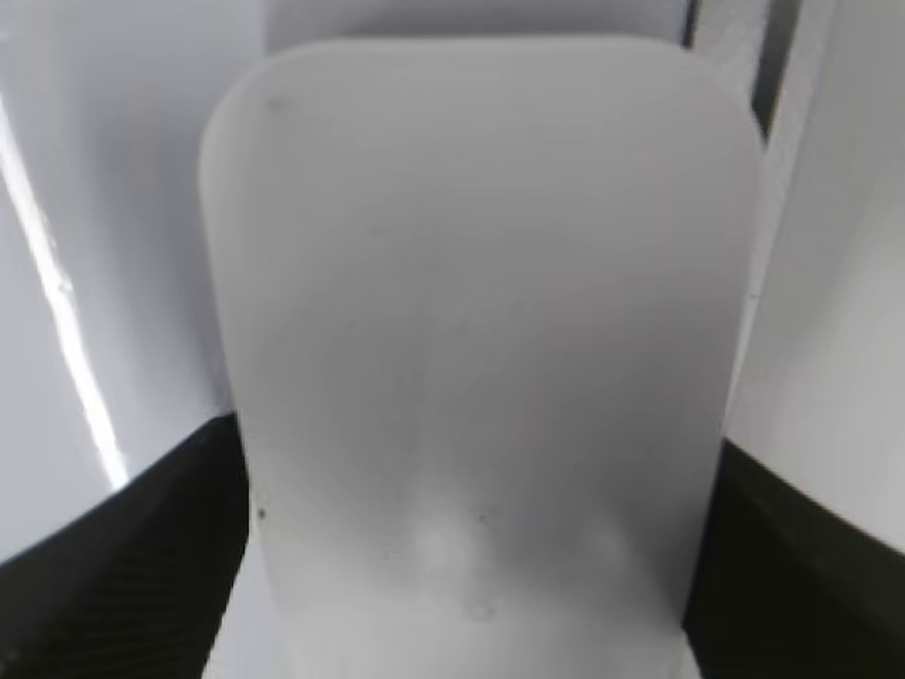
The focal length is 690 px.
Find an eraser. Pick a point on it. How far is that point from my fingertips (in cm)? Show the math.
Where the fingertips would meet: pixel (449, 459), depth ≈ 12.1 cm
Eraser: pixel (481, 326), depth ≈ 8.7 cm
Forward = object depth - fingertip depth = 8.7 - 12.1 = -3.4 cm
Right of the fingertips ≈ 0.4 cm
Down from the fingertips ≈ -2.4 cm
Distance = √(forward² + right² + down²) = √((-3.4)² + 0.4² + (-2.4)²) = 4.2 cm
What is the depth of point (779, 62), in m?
0.102
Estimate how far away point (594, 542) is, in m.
0.100
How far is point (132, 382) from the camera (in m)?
0.131
